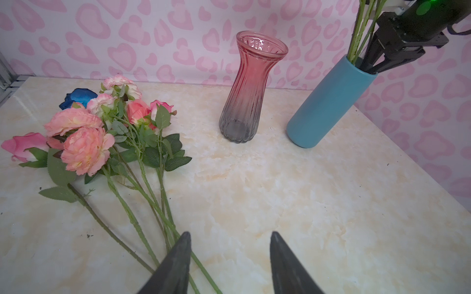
Prompt: Which way and how far, horizontally and vertically, to line the fingers up with the blue vase @ x=339, y=90?
Options: 23.7 centimeters right, 3.2 centimeters down | 23.7 centimeters right, 3.2 centimeters up | 23.7 centimeters left, 3.2 centimeters down | 23.7 centimeters left, 3.2 centimeters up
Response: 23.7 centimeters right, 3.2 centimeters up

Prompt: The gripper tips — how far from the pink rose @ x=85, y=154?
Options: 103.4 centimeters | 52.3 centimeters | 26.5 centimeters | 13.4 centimeters
Response: 26.5 centimeters

Prompt: Tell me the along-axis distance from the gripper's tips to the blue vase @ x=339, y=90.
Options: 29.7 centimeters | 6.9 centimeters | 14.3 centimeters
Response: 29.7 centimeters

